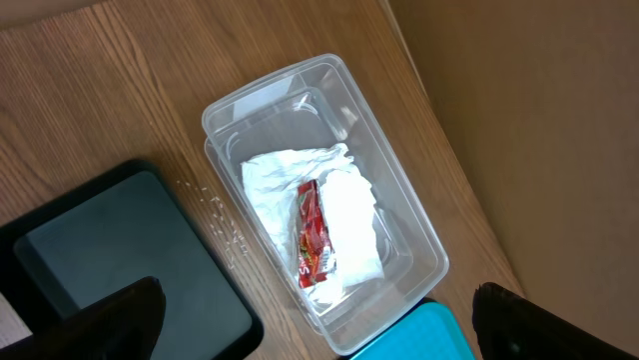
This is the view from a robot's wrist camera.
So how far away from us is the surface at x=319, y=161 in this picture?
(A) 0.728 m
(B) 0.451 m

B

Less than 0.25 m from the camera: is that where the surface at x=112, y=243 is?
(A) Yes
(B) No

B

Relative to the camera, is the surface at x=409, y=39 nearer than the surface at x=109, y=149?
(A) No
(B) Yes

A

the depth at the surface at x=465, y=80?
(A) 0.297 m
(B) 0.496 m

B

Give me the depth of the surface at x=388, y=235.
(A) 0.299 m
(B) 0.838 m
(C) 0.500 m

C

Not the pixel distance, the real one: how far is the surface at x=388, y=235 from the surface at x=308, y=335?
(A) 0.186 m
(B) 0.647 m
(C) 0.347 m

A

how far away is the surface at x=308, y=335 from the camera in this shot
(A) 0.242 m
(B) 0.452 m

B

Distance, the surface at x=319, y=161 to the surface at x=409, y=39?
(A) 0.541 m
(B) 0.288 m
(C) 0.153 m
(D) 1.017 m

B

